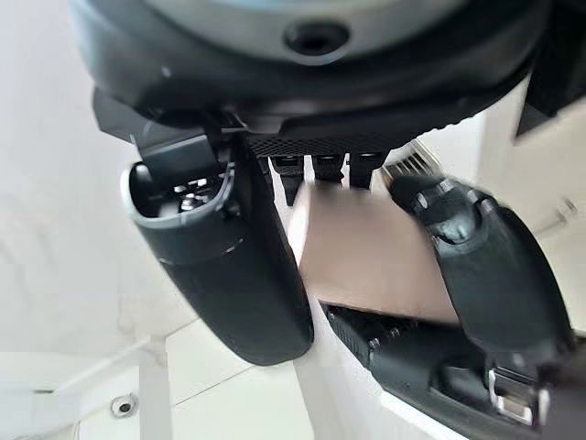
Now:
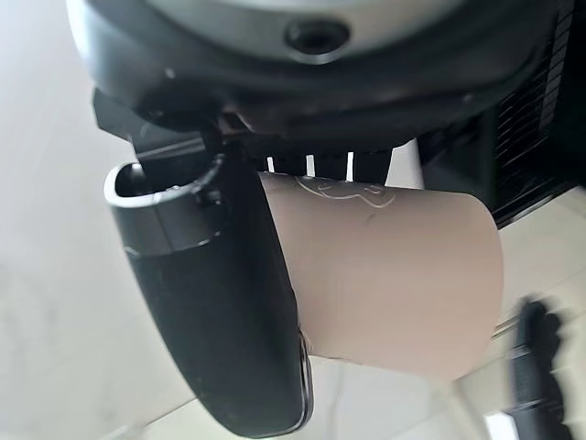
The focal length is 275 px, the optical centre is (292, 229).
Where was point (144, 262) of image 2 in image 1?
on the gripper
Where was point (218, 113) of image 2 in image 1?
on the gripper
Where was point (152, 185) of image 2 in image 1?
on the gripper
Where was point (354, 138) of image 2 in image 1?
on the gripper
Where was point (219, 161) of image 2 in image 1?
on the gripper
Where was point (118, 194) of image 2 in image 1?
on the gripper
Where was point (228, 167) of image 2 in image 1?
on the gripper
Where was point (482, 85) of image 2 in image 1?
on the gripper
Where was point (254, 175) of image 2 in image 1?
on the gripper
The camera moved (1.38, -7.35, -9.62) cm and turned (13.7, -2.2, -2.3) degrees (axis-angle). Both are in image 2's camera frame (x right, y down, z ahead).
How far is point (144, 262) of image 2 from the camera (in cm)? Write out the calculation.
Same point in image 1: it moves with the camera, so can't triangulate
Depth by eye ≈ 5.9 cm
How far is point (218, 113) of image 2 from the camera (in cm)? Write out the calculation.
Same point in image 1: it moves with the camera, so can't triangulate
Depth by eye ≈ 5.5 cm
